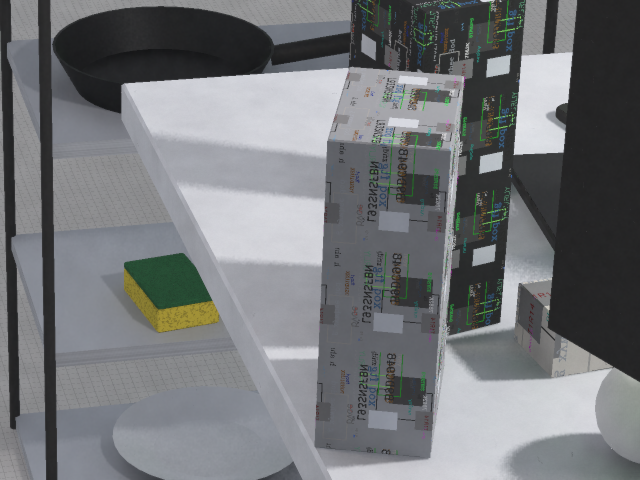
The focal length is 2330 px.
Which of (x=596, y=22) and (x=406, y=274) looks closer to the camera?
(x=596, y=22)

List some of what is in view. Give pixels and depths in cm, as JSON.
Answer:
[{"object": "box", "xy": [387, 260], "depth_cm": 115.7}]

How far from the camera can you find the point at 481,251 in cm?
131.0

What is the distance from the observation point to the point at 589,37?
3.324ft

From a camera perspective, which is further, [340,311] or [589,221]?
[340,311]

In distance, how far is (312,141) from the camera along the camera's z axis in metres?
1.56

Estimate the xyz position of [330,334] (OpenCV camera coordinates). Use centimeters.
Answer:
(0.5, 4.8, 117.8)

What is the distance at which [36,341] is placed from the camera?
3.06 metres

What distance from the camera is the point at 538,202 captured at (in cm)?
147.1

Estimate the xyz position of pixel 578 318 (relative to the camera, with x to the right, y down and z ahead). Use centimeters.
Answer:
(11.8, 3.6, 106.5)

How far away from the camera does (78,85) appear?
8.134 feet

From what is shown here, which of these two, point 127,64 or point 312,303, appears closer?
point 312,303

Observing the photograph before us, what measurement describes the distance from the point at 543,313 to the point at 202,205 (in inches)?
10.92

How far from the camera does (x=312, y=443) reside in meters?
1.21

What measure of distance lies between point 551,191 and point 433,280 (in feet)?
1.13

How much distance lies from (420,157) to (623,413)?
0.563ft

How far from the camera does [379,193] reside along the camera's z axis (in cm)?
114.1

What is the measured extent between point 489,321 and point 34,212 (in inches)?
84.32
